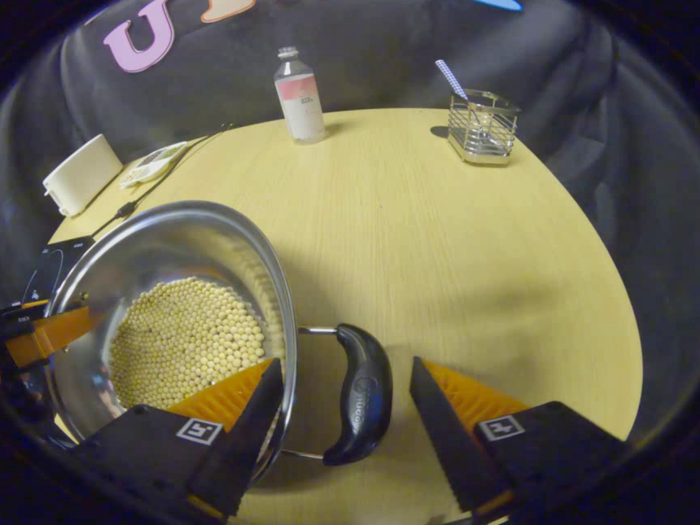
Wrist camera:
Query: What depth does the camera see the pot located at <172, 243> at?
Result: Approx. 7.5in
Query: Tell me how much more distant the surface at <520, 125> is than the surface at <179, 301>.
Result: Approx. 9.7in
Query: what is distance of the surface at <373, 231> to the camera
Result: Approx. 10.0in
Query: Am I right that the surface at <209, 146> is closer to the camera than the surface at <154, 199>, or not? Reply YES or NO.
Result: NO
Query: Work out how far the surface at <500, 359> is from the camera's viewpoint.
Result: Approx. 6.5in
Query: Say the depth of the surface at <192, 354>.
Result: Approx. 6.7in
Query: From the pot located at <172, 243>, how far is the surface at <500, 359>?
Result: Approx. 11.5in
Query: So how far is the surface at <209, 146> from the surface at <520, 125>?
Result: Approx. 28.5in
